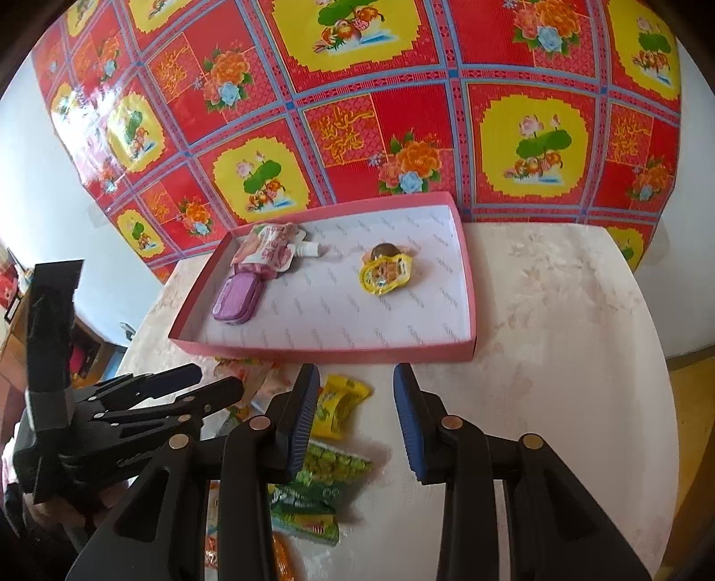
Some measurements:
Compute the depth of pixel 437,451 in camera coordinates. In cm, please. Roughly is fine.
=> Around 7cm
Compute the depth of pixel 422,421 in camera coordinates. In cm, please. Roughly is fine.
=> Around 8cm
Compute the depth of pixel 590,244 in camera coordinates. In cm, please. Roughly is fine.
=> Around 20cm
